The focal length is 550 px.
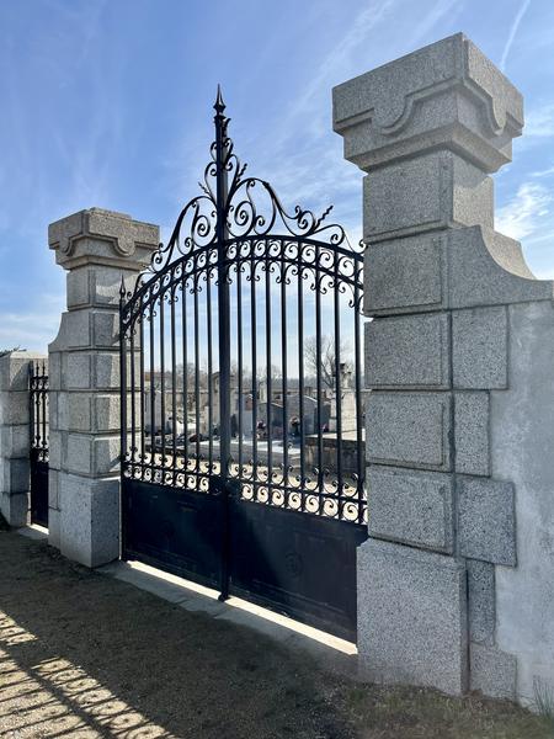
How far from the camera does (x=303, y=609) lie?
4438mm

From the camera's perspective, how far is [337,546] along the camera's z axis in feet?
13.8

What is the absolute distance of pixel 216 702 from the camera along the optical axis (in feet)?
11.5

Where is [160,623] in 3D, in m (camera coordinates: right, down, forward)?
(-0.98, 2.14, 4.64)

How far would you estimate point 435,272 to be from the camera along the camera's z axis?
335cm

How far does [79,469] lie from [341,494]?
141 inches

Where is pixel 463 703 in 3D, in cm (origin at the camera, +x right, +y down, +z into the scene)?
(105, 189, 312)

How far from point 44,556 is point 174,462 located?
2.47 meters

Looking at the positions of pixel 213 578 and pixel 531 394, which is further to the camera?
pixel 213 578

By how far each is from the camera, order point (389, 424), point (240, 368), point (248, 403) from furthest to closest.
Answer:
point (248, 403)
point (240, 368)
point (389, 424)

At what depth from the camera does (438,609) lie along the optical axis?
327cm

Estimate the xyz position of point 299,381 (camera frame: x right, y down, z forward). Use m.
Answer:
(0.18, 0.09, 4.29)

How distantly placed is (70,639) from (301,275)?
3.47m

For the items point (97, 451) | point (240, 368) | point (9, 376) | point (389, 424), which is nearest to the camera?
point (389, 424)

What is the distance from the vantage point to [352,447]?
946cm

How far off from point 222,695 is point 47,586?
2.84m

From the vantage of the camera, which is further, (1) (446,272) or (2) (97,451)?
(2) (97,451)

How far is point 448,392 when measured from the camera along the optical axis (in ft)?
10.9

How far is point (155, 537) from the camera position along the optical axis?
588cm

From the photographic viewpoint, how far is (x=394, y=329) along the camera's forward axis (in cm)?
355

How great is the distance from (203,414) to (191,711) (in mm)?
12483

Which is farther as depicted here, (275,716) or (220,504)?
(220,504)

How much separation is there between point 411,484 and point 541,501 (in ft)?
2.44
